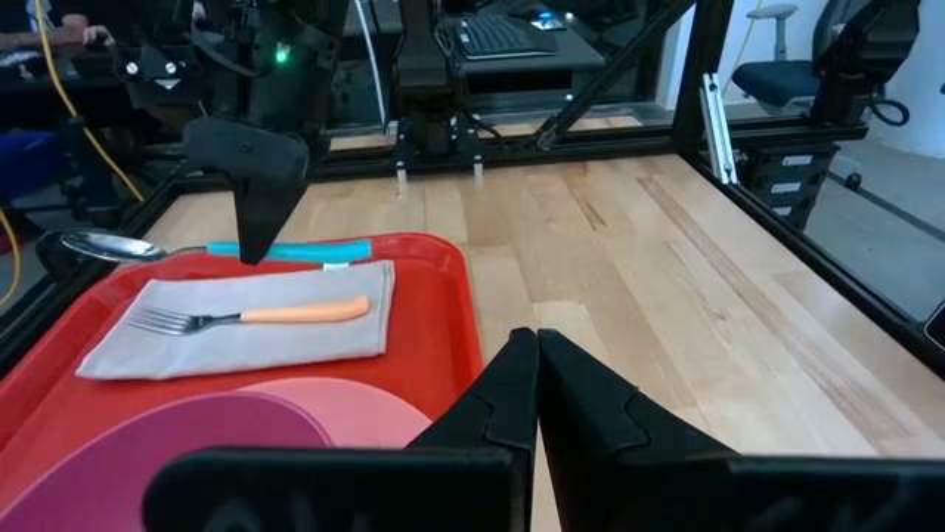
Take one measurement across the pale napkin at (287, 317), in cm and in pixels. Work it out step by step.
Actual span ≈ 23.3 cm
Edge pixels: (106, 334), (388, 309)
Span in the image = sqrt((388 - 106)^2 + (334 - 309)^2) = 283 px
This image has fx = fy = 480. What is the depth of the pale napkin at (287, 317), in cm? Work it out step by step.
Depth = focal length * actual span / span in the image = 480 * 23.3 / 283 = 39.5 cm
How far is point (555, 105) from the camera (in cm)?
95.8
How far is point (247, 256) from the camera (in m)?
0.328
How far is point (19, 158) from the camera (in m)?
2.366
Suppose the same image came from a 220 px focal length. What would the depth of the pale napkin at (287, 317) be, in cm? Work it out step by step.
Depth = focal length * actual span / span in the image = 220 * 23.3 / 283 = 18.1 cm
